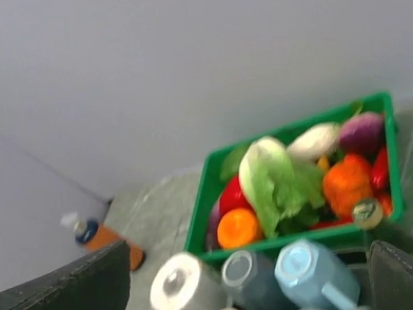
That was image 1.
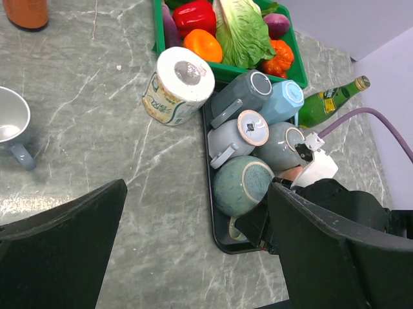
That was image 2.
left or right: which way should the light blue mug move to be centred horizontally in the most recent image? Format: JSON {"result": "right"}
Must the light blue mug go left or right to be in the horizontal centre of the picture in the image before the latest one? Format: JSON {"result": "left"}
